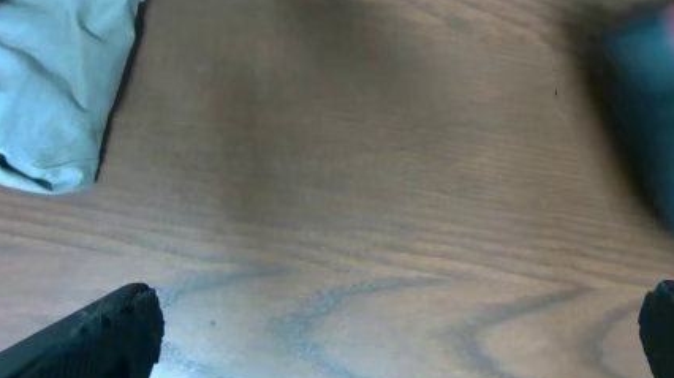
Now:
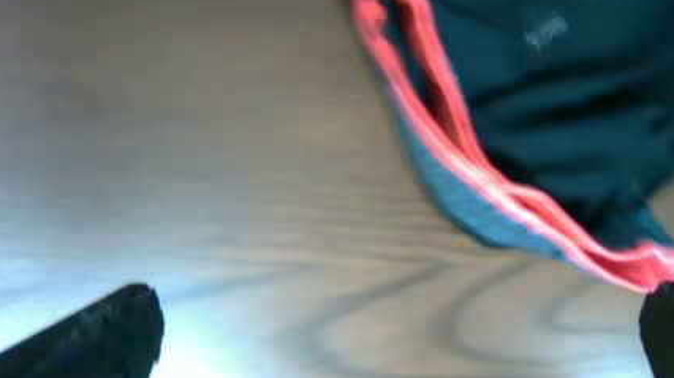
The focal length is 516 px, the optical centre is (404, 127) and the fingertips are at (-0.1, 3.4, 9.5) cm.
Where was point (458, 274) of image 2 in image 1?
[600, 297]
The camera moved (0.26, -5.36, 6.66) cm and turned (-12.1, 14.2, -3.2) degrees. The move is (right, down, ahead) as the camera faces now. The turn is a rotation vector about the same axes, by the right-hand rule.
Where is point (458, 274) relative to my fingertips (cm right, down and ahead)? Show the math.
Same point in image 1: (600, 297)
Lens distortion: small
Without the rotation = (600, 297) rotated by (12.1, -14.2, 3.2) degrees = (452, 182)
Shift in y = 182 - 274 = -92 px
Pixels from centre = 182 - 127 = 55 px
Depth = (focal length * move down - pixels from centre * move ahead) / shift = (516 * (-5.36) - 55 * 6.66) / (-92) = (-2765.76 - 366.3) / (-92) = -3132.06 / (-92) = 34.0 cm
Right of the camera = (x - centre x) * depth / focal length = (458 - 404) * 34.0 / 516 = 3.6 cm
Down from the camera = (y - centre y) * depth / focal length = (274 - 127) * 34.0 / 516 = 9.7 cm
From the fingertips = (right, down, depth) - fingertips = (3.6, 9.7, 34.0) - (-0.1, 3.4, 9.5) = (3.7, 6.3, 24.5) cm
Would closing now pinch that exact spot? no
